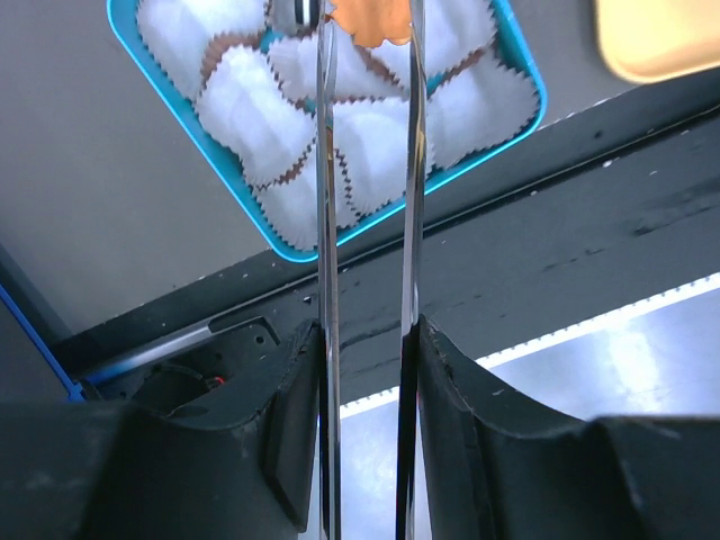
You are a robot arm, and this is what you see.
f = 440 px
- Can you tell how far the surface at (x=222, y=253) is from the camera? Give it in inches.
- 13 in
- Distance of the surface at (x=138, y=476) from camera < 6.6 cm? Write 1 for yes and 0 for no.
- 1
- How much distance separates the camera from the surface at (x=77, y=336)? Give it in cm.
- 38 cm
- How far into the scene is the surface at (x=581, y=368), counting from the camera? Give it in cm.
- 36 cm
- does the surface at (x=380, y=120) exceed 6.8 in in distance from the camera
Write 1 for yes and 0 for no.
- 1
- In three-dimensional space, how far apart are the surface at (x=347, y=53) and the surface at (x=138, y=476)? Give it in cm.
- 27 cm
